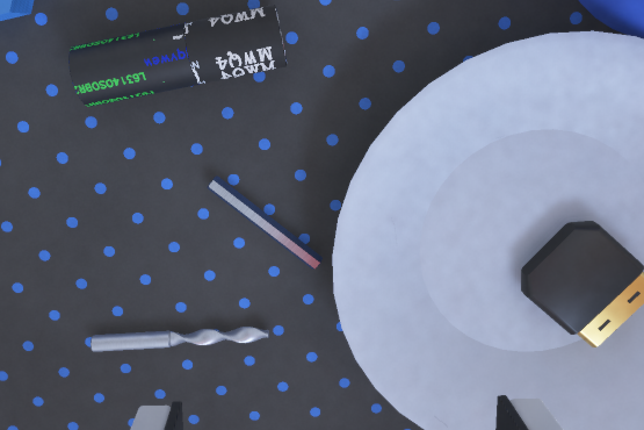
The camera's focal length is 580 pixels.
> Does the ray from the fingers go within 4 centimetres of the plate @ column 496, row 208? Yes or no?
No
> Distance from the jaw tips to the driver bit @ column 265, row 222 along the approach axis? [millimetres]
101 millimetres
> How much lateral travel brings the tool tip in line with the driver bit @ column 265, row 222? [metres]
0.018 metres to the left
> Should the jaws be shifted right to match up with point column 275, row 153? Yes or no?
No
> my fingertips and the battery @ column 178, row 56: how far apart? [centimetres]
12.1 centimetres
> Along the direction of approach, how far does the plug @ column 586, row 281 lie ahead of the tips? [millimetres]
94 millimetres
